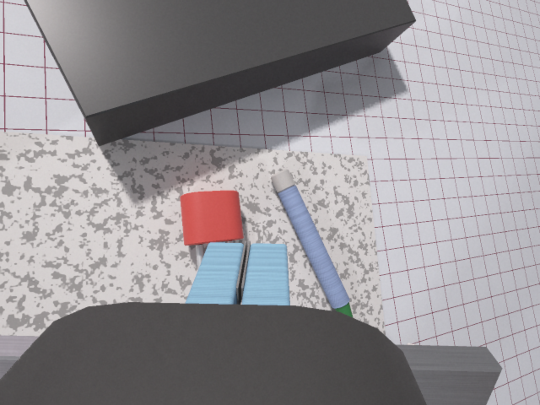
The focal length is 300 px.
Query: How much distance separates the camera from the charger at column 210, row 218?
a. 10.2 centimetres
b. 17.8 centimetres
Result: b
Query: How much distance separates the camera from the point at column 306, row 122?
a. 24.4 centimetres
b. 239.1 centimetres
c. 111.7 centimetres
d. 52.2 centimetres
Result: a
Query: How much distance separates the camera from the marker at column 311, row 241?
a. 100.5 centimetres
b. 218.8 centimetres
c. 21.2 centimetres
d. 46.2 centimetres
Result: c
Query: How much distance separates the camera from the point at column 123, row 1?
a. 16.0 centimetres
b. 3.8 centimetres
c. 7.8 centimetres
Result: a
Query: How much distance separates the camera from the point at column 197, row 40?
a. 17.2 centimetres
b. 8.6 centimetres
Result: a
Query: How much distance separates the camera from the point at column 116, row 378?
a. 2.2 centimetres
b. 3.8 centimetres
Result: b
